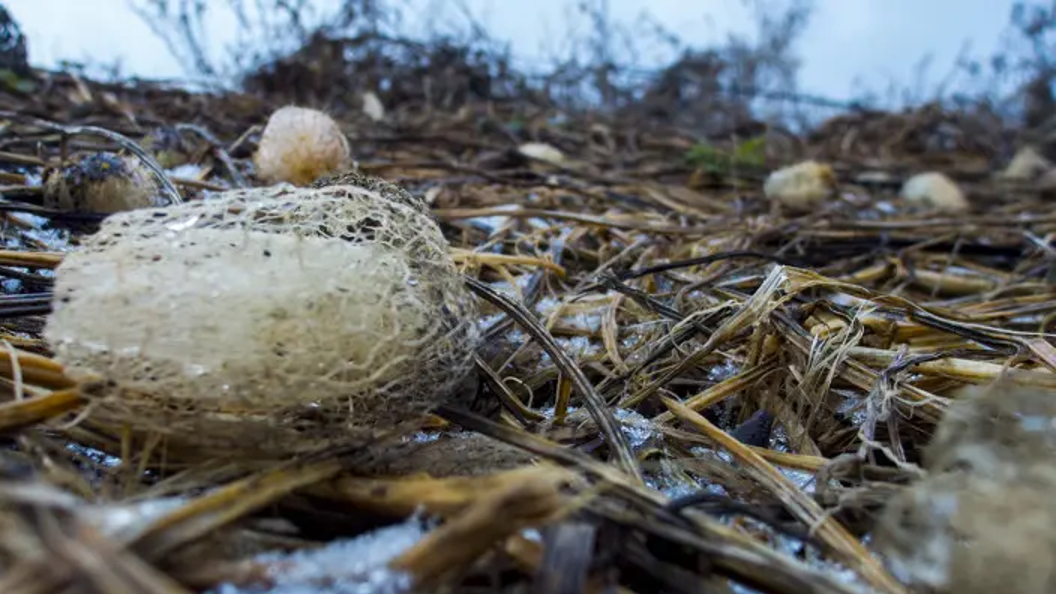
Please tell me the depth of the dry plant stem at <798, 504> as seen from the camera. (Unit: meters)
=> 0.138 metres
